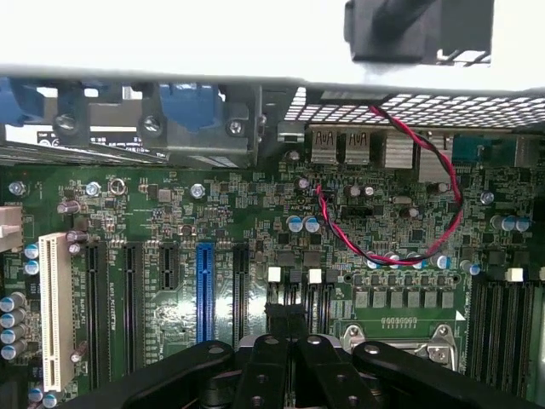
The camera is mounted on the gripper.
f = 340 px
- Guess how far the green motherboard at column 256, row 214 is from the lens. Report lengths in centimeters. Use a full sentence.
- The camera sees the green motherboard at column 256, row 214 at a depth of 19.5 centimeters.
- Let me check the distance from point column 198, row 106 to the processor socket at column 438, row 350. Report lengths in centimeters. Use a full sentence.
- The Euclidean distance from point column 198, row 106 to the processor socket at column 438, row 350 measures 20.4 centimeters.
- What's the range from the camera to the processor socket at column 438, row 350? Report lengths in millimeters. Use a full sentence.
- From where the picture was taken, the processor socket at column 438, row 350 is about 200 millimeters away.
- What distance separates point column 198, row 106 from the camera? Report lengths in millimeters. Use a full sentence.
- Point column 198, row 106 is at a depth of 71 millimeters.
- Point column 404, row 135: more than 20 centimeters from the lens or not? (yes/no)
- No
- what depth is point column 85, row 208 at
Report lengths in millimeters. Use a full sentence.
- The depth of point column 85, row 208 is 189 millimeters.
